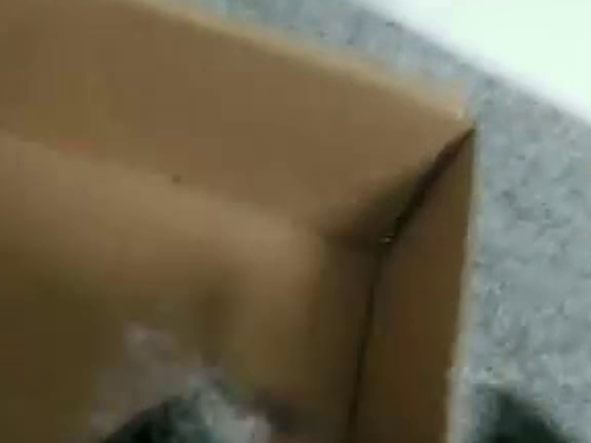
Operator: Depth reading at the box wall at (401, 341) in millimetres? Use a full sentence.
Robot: The box wall at (401, 341) lies at roughly 182mm from the camera.
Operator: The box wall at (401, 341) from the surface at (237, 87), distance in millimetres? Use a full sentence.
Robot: From the box wall at (401, 341) to the surface at (237, 87) it is 59mm.
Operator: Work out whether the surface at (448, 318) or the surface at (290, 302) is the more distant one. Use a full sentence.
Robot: Of the surface at (448, 318) and the surface at (290, 302), the camera is farther from the surface at (290, 302).
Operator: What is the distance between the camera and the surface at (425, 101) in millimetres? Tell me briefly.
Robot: The surface at (425, 101) is at a depth of 175mm.
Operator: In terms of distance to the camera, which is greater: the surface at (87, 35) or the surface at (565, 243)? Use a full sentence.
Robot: Between the surface at (87, 35) and the surface at (565, 243), the one lying at greater depth is the surface at (565, 243).
